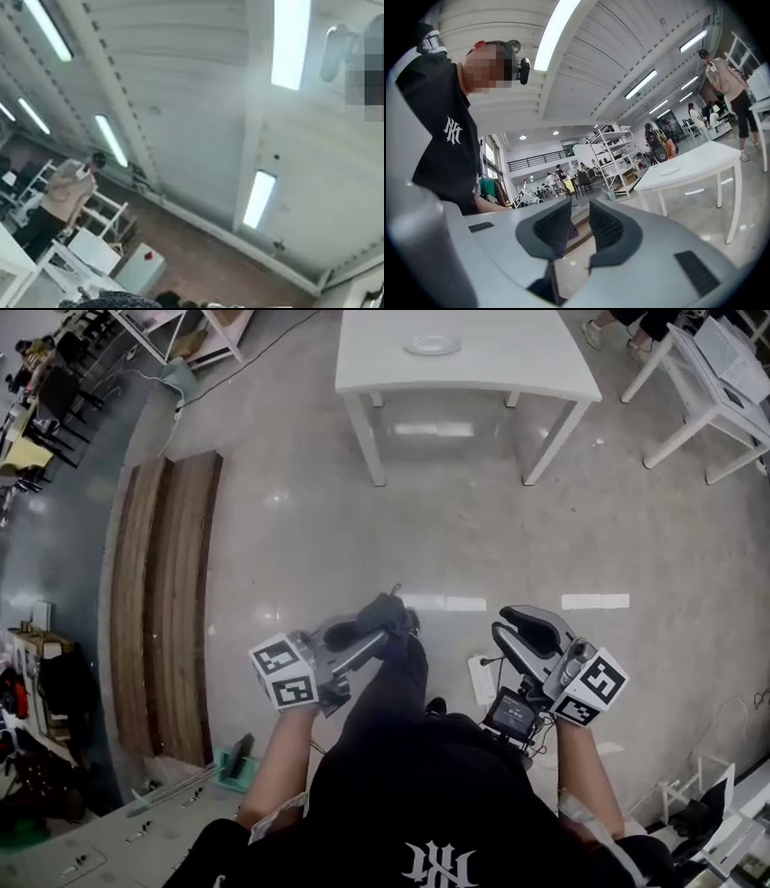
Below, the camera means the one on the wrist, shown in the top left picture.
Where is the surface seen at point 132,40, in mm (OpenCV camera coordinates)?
(-635, -1412, 2760)

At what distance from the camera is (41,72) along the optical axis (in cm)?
419.9

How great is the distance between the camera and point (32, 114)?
5403mm

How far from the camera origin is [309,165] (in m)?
2.699

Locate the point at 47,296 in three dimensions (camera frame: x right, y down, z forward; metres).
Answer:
(-1.862, 1.814, 2.153)

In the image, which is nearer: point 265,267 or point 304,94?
point 304,94

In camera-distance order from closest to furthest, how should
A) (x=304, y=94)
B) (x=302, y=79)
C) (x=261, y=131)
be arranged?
(x=302, y=79)
(x=304, y=94)
(x=261, y=131)

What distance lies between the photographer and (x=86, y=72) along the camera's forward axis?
12.233ft

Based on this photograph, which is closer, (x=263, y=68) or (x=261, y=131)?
(x=263, y=68)

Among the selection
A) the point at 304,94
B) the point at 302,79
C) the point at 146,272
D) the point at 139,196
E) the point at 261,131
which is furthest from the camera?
the point at 139,196

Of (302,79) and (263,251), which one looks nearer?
(302,79)

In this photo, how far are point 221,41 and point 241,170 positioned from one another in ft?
5.055

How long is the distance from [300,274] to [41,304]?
461.4cm

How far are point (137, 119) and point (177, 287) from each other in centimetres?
328.5

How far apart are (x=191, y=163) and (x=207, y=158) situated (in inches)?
18.18

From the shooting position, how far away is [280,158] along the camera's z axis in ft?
9.473

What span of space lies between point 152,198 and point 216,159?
221.4 cm

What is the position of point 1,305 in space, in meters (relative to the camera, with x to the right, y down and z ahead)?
(-0.827, 0.627, 0.604)

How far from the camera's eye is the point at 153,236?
472.0cm

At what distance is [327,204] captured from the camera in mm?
2885

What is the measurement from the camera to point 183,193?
16.716 feet

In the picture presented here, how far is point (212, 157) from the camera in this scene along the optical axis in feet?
11.989

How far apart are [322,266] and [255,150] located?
2.833 m
